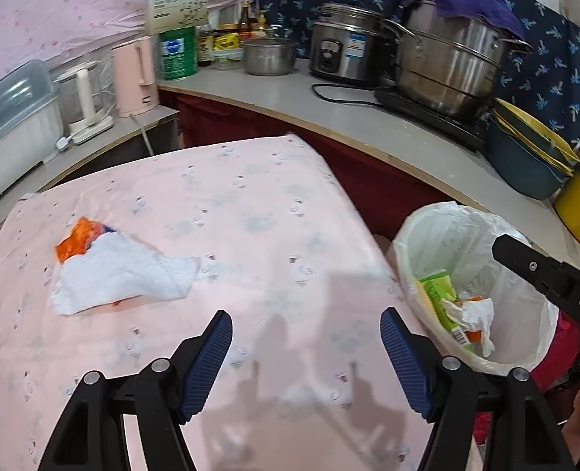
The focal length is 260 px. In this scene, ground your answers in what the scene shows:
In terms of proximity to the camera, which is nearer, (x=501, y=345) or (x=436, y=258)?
(x=501, y=345)

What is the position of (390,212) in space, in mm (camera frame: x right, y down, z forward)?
(230, -54, 567)

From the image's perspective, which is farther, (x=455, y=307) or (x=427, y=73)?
(x=427, y=73)

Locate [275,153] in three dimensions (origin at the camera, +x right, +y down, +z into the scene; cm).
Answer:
(-2.4, -13.4, 41.3)

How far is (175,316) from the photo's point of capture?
0.22 m

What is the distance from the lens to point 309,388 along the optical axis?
18.3 cm

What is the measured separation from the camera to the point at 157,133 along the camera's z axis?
63.6 cm

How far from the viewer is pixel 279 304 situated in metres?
0.24

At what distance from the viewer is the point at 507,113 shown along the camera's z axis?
0.34 metres

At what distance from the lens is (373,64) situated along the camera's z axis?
0.63 meters

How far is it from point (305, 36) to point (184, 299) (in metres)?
1.20

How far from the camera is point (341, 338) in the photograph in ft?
0.70

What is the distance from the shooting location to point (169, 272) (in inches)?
9.97

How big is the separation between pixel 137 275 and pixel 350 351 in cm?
21.3

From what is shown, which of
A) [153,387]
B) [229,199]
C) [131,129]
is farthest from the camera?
[131,129]

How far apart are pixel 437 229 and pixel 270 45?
0.69 metres

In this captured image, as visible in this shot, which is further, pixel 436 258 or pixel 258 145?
pixel 258 145

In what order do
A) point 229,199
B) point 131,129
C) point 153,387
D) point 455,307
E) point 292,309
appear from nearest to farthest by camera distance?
point 153,387 → point 292,309 → point 455,307 → point 229,199 → point 131,129

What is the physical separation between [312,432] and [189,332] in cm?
13.5

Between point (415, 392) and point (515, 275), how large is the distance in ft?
1.24

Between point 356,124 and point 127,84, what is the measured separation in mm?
671

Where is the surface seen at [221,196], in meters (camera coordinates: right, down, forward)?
(-0.092, -0.052, 0.338)

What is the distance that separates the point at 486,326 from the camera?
0.888ft
